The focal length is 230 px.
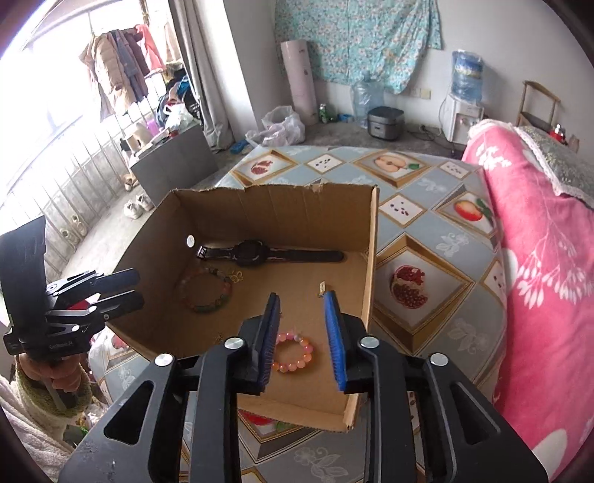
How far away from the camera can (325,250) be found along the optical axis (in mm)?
327

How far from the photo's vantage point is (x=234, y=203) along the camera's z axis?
30.3 centimetres

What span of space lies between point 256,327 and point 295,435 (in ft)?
0.62

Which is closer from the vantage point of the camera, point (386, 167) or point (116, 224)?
point (386, 167)

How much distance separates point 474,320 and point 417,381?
0.23 metres

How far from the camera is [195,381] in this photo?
0.06 metres

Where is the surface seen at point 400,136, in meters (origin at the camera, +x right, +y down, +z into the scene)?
(0.719, -0.797, 1.456)

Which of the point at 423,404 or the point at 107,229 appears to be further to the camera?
the point at 107,229

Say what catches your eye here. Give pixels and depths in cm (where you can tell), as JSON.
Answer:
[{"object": "cardboard box", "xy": [275, 212], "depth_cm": 29.9}, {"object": "black watch", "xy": [253, 253], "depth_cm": 32.8}, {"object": "pink bead bracelet", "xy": [307, 355]}, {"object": "multi-colour bead bracelet", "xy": [202, 308]}, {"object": "metal clip", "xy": [321, 288]}, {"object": "pink blanket", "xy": [538, 260]}]

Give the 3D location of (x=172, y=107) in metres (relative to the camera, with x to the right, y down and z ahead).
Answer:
(-0.955, -0.998, 1.252)

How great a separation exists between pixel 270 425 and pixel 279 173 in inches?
18.24

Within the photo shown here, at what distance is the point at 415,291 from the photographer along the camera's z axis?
260 millimetres

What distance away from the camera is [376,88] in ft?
4.55

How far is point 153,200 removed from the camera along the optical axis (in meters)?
1.29

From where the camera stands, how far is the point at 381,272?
0.953ft

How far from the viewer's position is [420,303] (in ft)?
0.81

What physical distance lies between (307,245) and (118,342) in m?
0.37

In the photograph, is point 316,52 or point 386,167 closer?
point 386,167
